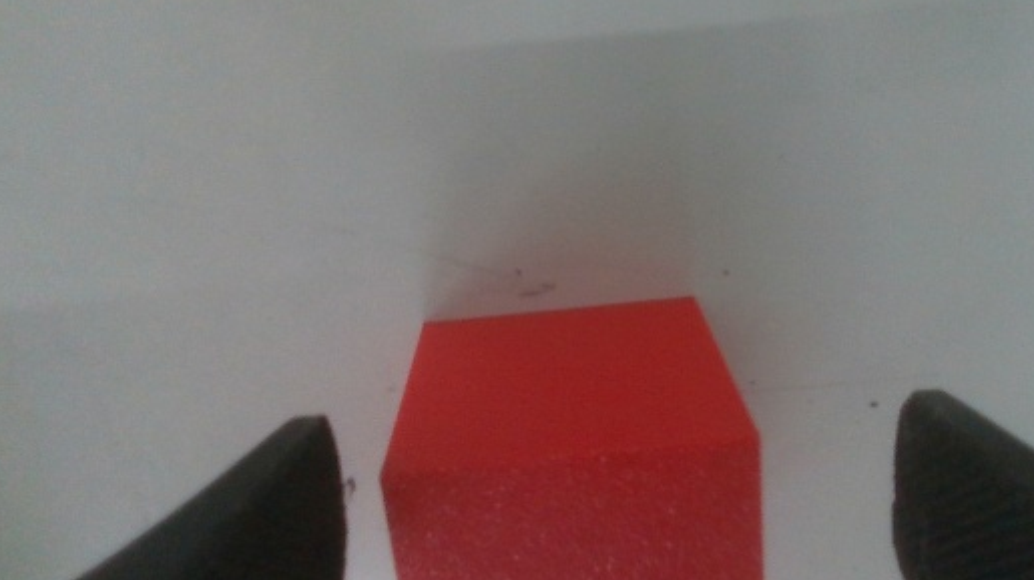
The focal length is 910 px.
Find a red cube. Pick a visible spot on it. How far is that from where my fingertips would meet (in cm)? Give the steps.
Where the fingertips would meet: pixel (628, 479), depth ~ 11.9 cm
Red cube: pixel (573, 464), depth ~ 12.0 cm
Ahead = object depth - fingertip depth = 12.0 - 11.9 = 0.1 cm
Right of the fingertips ~ -0.7 cm
Down from the fingertips ~ -0.2 cm
Total distance = sqrt(ahead**2 + right**2 + down**2) = sqrt(0.1**2 + (-0.7)**2 + (-0.2)**2) = 0.7 cm
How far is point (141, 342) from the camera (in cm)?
15.8
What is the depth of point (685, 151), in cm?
15.6
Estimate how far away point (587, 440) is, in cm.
12.4
